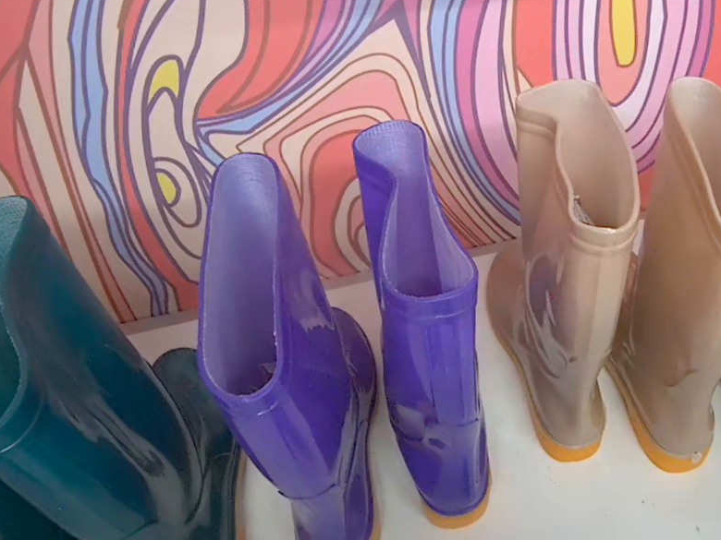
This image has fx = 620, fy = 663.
distance from the spot at (531, 121) to the spot at (92, 218) (inches) = 18.1
more distant: the spot at (446, 38) or the spot at (531, 121) = spot at (446, 38)
nearer the camera, the spot at (92, 218) or the spot at (70, 389) = spot at (70, 389)
Euclidean the spot at (446, 38)–the spot at (454, 434) (inches) = 14.5
the spot at (577, 357) / the spot at (70, 389) distance (inches) = 11.4
